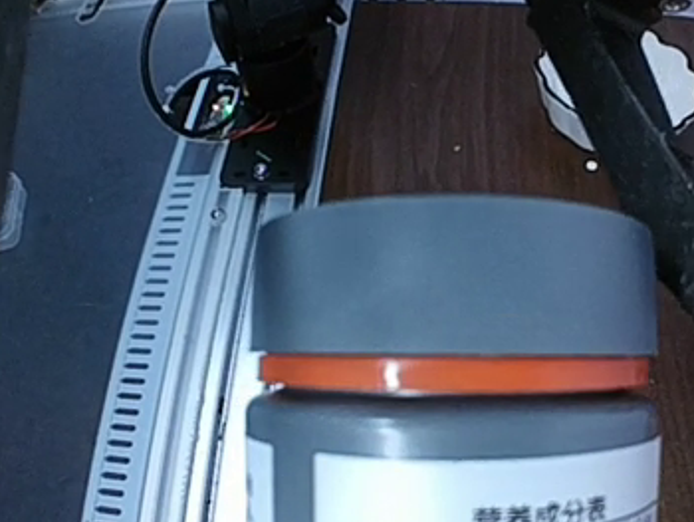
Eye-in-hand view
Of the spot at pixel <117, 356> and the spot at pixel <566, 334>, the lower depth value goes to the spot at pixel <566, 334>.
The range offset of the spot at pixel <205, 36> beyond the spot at pixel <433, 433> is 57 centimeters.
In camera coordinates, the spot at pixel <625, 96> has a depth of 10 centimeters.
The spot at pixel <433, 433> and the spot at pixel <58, 481> sit about 41 centimeters from each other.
From where the picture was taken, the spot at pixel <58, 481> is about 40 centimeters away.
In the real scene, the spot at pixel <117, 356> and the spot at pixel <205, 36> are separated by 34 centimeters, point to point.
A straight line from the spot at pixel <625, 96> to the spot at pixel <566, 334> would be 6 centimeters long.
